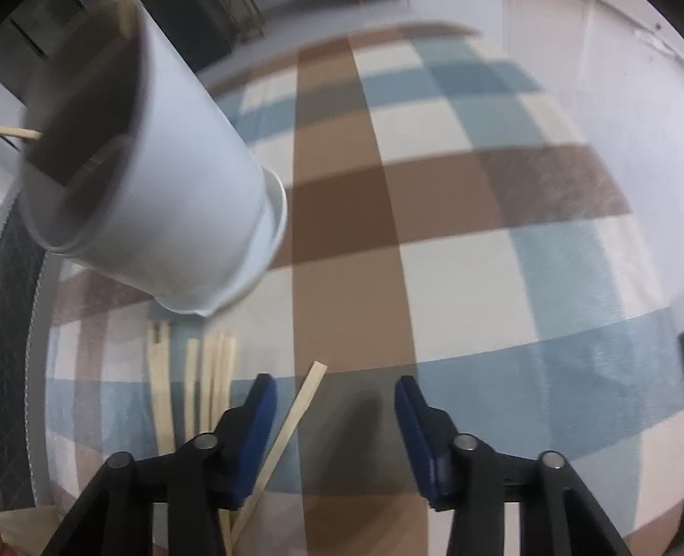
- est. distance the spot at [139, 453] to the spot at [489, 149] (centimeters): 32.3
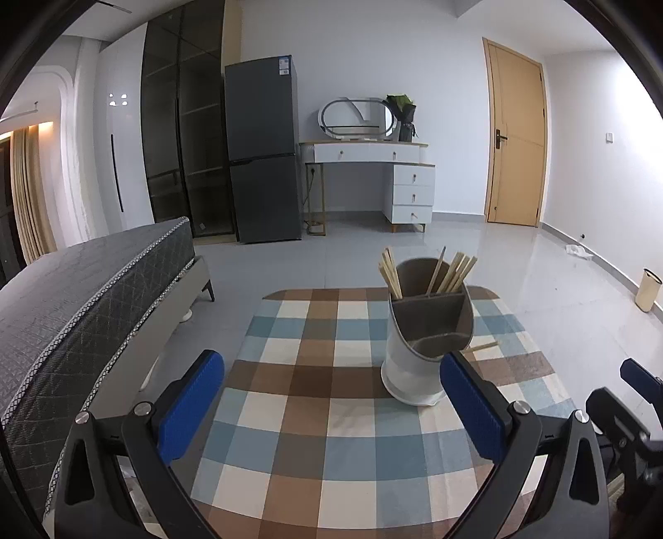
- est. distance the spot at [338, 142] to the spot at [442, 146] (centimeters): 112.8
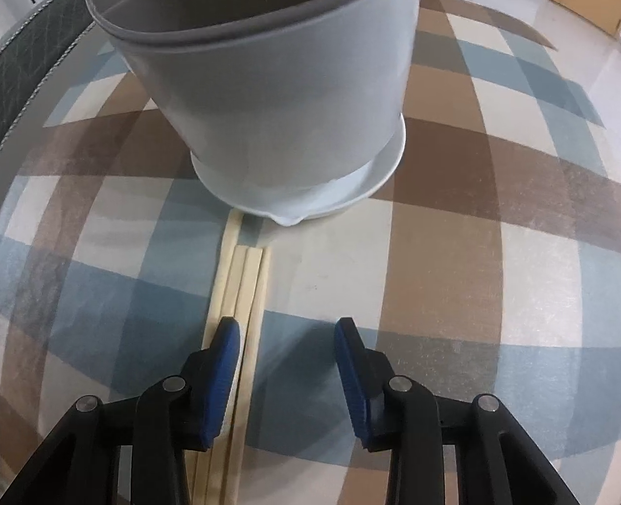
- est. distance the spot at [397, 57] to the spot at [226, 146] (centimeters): 6.3
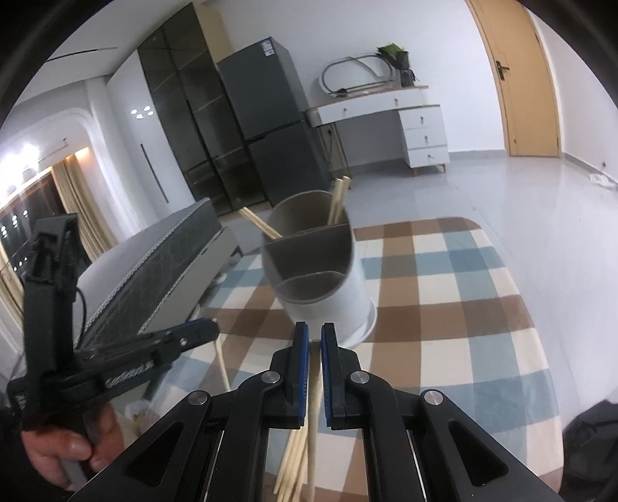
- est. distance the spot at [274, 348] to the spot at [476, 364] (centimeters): 27.5
